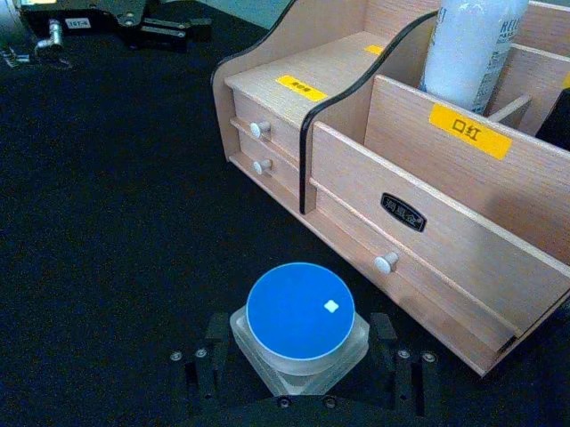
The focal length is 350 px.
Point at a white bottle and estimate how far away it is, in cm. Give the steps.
Pixel: (474, 35)
Opposite edges: (434, 30), (506, 57)
Apparent size = √((506 - 434)² + (57 - 30)²) = 77 px
True size ≈ 4.4 cm
Depth = focal length × true size / apparent size = 350 × 4.4 / 77 = 20.0 cm
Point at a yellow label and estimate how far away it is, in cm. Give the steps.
Pixel: (469, 131)
Opposite edges: (432, 111), (507, 150)
Apparent size = √((507 - 432)² + (150 - 111)²) = 85 px
True size ≈ 4.9 cm
Depth = focal length × true size / apparent size = 350 × 4.9 / 85 = 20.2 cm
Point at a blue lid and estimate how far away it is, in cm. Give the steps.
Pixel: (299, 309)
Opposite edges: (246, 311), (354, 311)
Apparent size = 354 - 246 = 108 px
True size ≈ 5.3 cm
Depth = focal length × true size / apparent size = 350 × 5.3 / 108 = 17.2 cm
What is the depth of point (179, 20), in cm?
66.5
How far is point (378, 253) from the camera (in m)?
0.248
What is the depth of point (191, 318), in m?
0.231
